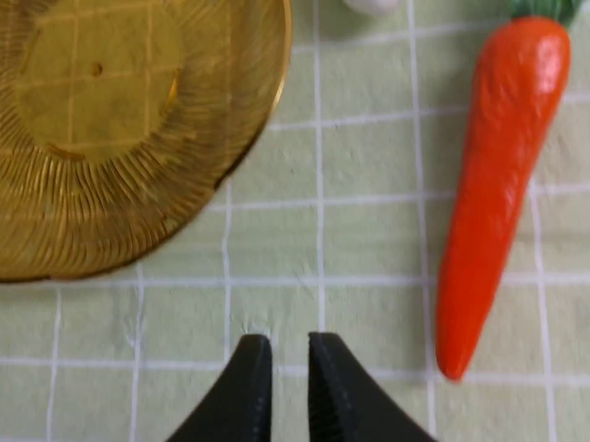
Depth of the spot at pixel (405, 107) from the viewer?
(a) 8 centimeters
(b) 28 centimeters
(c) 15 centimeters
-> b
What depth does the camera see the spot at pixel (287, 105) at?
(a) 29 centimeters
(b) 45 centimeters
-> a
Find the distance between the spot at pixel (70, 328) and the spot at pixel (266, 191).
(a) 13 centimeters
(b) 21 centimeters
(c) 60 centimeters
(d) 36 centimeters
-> a
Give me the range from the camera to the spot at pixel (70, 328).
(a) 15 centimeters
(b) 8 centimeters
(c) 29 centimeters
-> c
